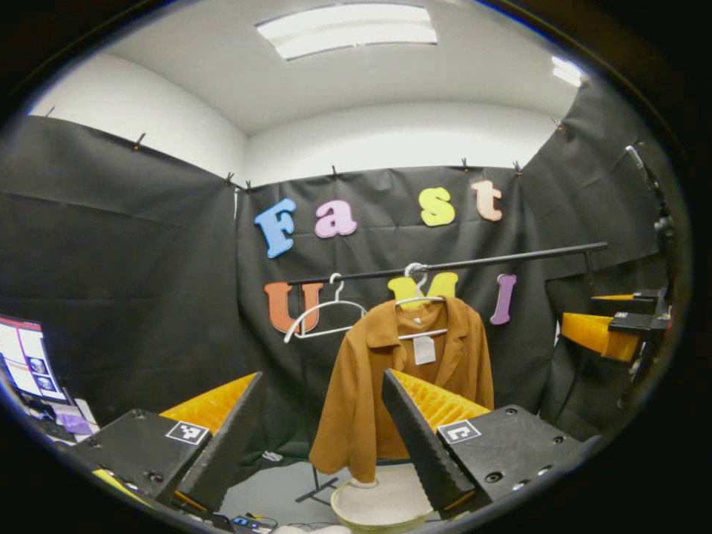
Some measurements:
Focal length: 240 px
Tell me how far into the scene pixel x=233, y=360 sits, measured from the camera.
(A) 168.1 cm
(B) 96.0 cm
B
How far is pixel x=233, y=360 located from pixel x=352, y=175?
(A) 58.3 cm
(B) 124.1 cm
B
Pixel x=222, y=279 — depth?
(A) 222.6 cm
(B) 102.0 cm
B
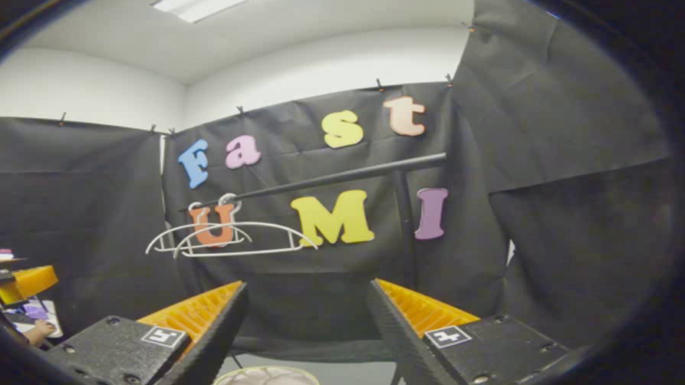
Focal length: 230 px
Tell me how far into the scene pixel x=190, y=192 sits, measured from the camera.
(A) 242.4 cm
(B) 500.8 cm
(C) 117.3 cm
(D) 56.8 cm
C
How far is pixel x=321, y=168 located from pixel x=455, y=291?
(A) 47.1 cm
(B) 24.1 cm
(C) 92.1 cm
(D) 12.3 cm
C
Pixel x=146, y=263 — depth?
(A) 152.1 cm
(B) 498.7 cm
(C) 275.4 cm
(D) 84.0 cm
D
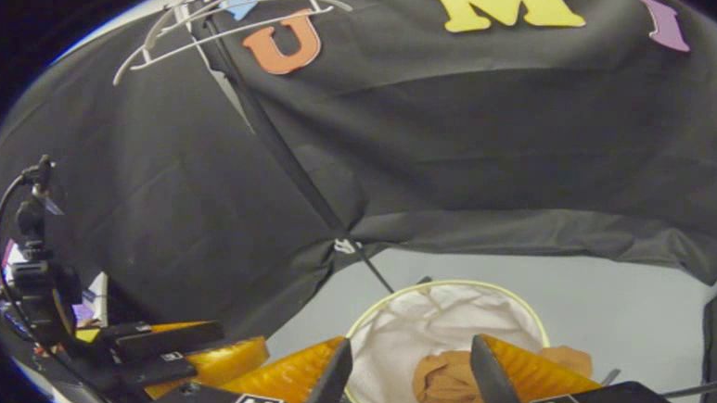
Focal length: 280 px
Tell me how far into the scene pixel x=424, y=178 sits, measured from the camera.
(A) 419.3 cm
(B) 51.0 cm
(C) 207.8 cm
(D) 103.0 cm
D
How far is pixel x=188, y=270 located from pixel x=390, y=197?
(A) 101.1 cm
(B) 31.3 cm
(C) 56.2 cm
A
Pixel x=269, y=378 — depth?
(A) 4.8 cm
(B) 9.5 cm
B
